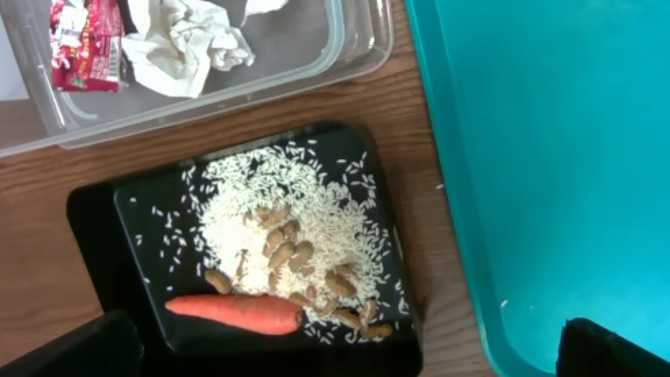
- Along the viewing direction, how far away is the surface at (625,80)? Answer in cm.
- 24.1 centimetres
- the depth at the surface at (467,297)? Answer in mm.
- 310 millimetres
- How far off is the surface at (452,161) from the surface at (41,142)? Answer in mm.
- 341 millimetres
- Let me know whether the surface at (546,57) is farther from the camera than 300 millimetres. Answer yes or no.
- No
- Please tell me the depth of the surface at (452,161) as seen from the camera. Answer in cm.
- 27.9 centimetres
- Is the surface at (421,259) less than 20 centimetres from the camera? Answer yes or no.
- No
